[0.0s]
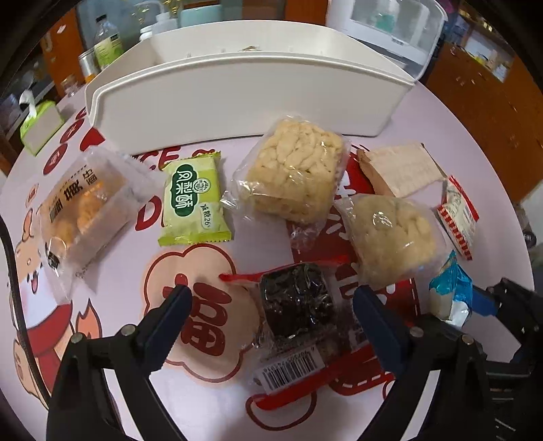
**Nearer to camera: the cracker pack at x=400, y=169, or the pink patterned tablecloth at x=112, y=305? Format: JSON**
{"answer": "pink patterned tablecloth"}

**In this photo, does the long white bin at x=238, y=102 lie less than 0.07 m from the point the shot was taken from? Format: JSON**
{"answer": false}

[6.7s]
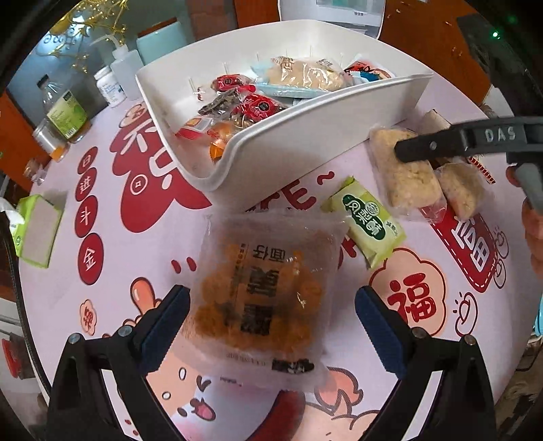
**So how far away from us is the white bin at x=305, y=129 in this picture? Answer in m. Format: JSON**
{"answer_m": 0.123}

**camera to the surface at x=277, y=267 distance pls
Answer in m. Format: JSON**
{"answer_m": 0.119}

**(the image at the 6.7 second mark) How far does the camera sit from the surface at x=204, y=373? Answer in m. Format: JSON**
{"answer_m": 0.129}

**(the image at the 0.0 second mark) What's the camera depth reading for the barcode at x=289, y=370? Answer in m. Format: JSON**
{"answer_m": 0.105}

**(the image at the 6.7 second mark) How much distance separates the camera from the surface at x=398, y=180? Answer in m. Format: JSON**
{"answer_m": 0.150}

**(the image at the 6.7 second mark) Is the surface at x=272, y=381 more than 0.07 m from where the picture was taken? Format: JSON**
{"answer": true}

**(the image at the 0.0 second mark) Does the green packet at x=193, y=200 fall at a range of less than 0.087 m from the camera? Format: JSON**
{"answer": false}

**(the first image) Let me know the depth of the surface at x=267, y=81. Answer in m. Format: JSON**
{"answer_m": 0.128}

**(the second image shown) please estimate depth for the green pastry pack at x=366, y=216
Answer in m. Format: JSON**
{"answer_m": 0.151}

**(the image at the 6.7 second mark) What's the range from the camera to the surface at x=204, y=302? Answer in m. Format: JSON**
{"answer_m": 0.113}

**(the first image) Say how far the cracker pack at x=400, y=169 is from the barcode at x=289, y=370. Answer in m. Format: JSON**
{"answer_m": 0.193}

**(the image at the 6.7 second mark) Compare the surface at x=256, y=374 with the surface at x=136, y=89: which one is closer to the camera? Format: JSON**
{"answer": "surface at x=256, y=374"}

